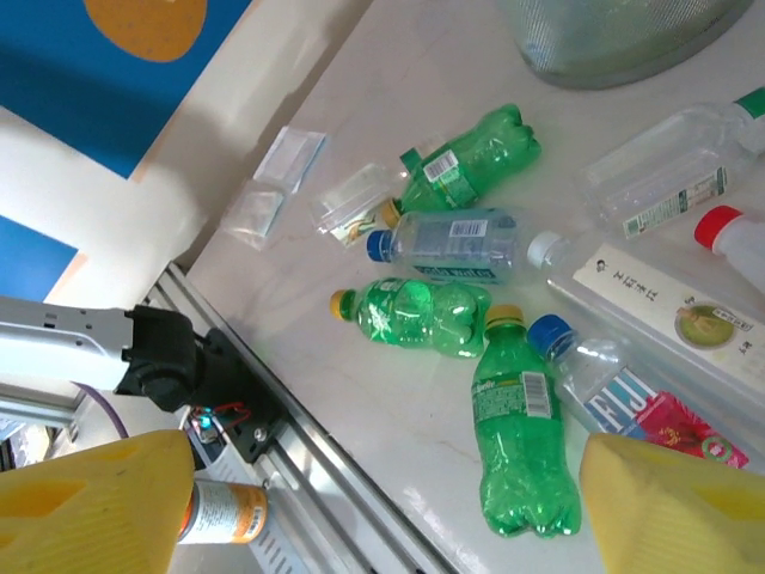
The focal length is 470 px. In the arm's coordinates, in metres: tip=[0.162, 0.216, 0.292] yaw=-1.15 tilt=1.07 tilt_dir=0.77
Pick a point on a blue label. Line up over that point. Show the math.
Blue label: pixel (623, 400)
Where the gripper would land: (617, 515)
Offset right in the picture ≈ 0.025 m
Offset up in the picture ≈ 0.060 m
Picture right, in the arm's axes = (cos(yaw), sin(yaw)) = (cos(-1.15), sin(-1.15)) = (0.408, -0.913)
Picture up, in the arm's axes = (-sin(yaw), cos(yaw)) = (0.913, 0.408)
Move = offset right · picture right + offset up · picture up = 0.025 · (0.408, -0.913) + 0.060 · (0.913, 0.408) = (0.065, 0.002) m
Target = tip + move = (0.162, 0.216) + (0.065, 0.002) = (0.227, 0.218) m
Length of the move = √(0.065² + 0.002²) = 0.065 m
Lined up to begin with (within 0.02 m)? 0.065 ≥ 0.02, so no
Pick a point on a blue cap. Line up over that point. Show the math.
Blue cap: pixel (378, 242)
Where the gripper would land: (617, 515)
Offset right in the picture ≈ -0.158 m
Offset up in the picture ≈ 0.246 m
Picture right, in the arm's axes = (cos(yaw), sin(yaw)) = (cos(-1.15), sin(-1.15)) = (0.408, -0.913)
Picture up, in the arm's axes = (-sin(yaw), cos(yaw)) = (0.913, 0.408)
Move = offset right · picture right + offset up · picture up = -0.158 · (0.408, -0.913) + 0.246 · (0.913, 0.408) = (0.160, 0.245) m
Target = tip + move = (0.162, 0.216) + (0.160, 0.245) = (0.322, 0.461) m
Length of the move = √(0.160² + 0.245²) = 0.293 m
Lined up to begin with (within 0.02 m)? 0.293 ≥ 0.02, so no
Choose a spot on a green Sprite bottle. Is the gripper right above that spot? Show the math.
Green Sprite bottle: pixel (466, 168)
Where the gripper would land: (617, 515)
Offset right in the picture ≈ -0.057 m
Offset up in the picture ≈ 0.285 m
Picture right, in the arm's axes = (cos(yaw), sin(yaw)) = (cos(-1.15), sin(-1.15)) = (0.408, -0.913)
Picture up, in the arm's axes = (-sin(yaw), cos(yaw)) = (0.913, 0.408)
Move = offset right · picture right + offset up · picture up = -0.057 · (0.408, -0.913) + 0.285 · (0.913, 0.408) = (0.237, 0.168) m
Target = tip + move = (0.162, 0.216) + (0.237, 0.168) = (0.399, 0.384) m
Length of the move = √(0.237² + 0.168²) = 0.291 m
Lined up (within 0.02 m)? 0.291 ≥ 0.02, so no
